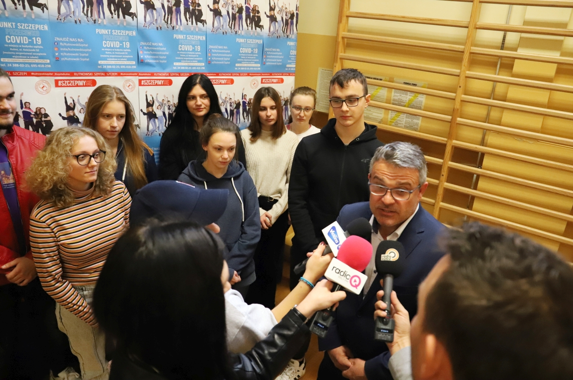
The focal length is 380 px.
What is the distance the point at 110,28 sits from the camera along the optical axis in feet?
9.12

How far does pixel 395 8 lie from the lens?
3.93 meters

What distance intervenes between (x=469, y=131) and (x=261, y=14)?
95.0 inches

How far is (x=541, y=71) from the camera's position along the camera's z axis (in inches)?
127

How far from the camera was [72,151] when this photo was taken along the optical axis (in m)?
1.99

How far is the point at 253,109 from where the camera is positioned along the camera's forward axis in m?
3.13

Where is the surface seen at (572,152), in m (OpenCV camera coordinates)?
(2.43, -0.32, 3.21)

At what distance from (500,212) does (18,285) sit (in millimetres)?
3862

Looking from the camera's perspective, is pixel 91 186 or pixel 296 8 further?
pixel 296 8

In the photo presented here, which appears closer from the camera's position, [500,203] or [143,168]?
[143,168]

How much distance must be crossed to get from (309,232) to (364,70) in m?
2.44

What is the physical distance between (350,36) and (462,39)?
1143mm

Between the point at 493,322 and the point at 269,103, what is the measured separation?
2646 mm

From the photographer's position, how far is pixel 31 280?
2.12 m

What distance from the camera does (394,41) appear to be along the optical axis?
385cm

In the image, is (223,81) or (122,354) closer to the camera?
(122,354)

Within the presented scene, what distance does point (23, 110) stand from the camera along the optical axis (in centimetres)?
247

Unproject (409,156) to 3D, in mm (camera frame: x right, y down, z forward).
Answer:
(538, -146, 1651)

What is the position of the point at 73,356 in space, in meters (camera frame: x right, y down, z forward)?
(-1.42, 1.11, 2.52)

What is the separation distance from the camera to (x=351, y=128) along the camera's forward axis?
248 cm

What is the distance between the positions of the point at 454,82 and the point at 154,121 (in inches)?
113

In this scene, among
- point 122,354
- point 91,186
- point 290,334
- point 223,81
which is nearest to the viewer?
point 122,354

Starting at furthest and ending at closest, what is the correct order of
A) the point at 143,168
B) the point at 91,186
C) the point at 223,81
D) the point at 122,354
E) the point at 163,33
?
the point at 223,81
the point at 163,33
the point at 143,168
the point at 91,186
the point at 122,354
